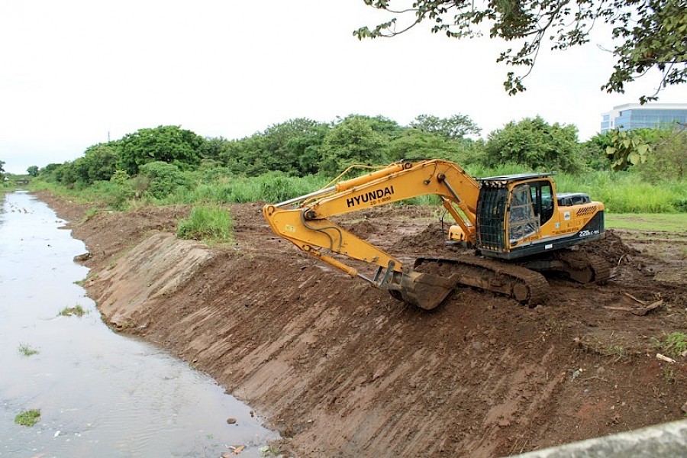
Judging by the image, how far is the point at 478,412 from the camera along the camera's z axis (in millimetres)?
6785

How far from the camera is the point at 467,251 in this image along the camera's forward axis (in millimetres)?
12516

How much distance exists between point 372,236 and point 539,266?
720 centimetres

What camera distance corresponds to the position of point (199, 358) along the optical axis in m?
10.9

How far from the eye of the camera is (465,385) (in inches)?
286

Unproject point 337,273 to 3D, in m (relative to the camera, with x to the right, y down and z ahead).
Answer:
(-0.12, 0.92, 11.50)

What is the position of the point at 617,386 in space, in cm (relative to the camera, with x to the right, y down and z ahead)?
(303, 175, 618)

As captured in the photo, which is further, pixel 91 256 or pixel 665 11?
pixel 91 256

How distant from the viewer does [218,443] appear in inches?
316

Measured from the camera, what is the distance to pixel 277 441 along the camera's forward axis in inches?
311

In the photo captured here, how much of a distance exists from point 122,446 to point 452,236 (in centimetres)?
694

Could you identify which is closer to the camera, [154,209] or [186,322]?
[186,322]

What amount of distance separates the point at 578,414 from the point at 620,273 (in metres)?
5.92

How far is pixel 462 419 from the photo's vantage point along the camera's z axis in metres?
6.80

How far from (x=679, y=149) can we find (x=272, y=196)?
18.9 meters

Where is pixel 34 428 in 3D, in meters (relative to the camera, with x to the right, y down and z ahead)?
(-4.76, 3.07, 8.59)

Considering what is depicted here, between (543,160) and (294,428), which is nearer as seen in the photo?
(294,428)

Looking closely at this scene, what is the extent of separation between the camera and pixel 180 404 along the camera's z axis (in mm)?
9289

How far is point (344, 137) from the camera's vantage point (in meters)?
31.8

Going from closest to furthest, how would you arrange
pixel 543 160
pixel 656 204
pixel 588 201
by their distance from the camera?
pixel 588 201 < pixel 656 204 < pixel 543 160

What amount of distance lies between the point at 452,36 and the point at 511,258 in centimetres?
423

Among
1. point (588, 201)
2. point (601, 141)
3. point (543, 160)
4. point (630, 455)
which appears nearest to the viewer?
point (630, 455)

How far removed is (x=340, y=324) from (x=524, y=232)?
351 cm
